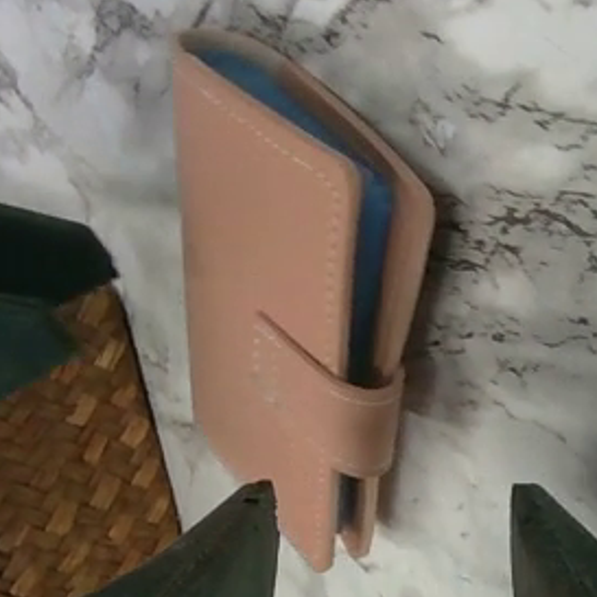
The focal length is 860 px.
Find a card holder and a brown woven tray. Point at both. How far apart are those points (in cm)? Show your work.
Card holder: pixel (298, 392), depth ≈ 17.4 cm
Brown woven tray: pixel (47, 497), depth ≈ 32.6 cm
Offset in the image plane ≈ 12.6 cm
Depth offset = 32.6 − 17.4 = 15.2 cm
Total distance = √(offset in the image plane² + depth offset²) = √(12.6² + 15.2²) = 19.7 cm
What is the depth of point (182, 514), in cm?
36.1
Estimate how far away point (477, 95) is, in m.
0.140
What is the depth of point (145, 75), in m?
0.237
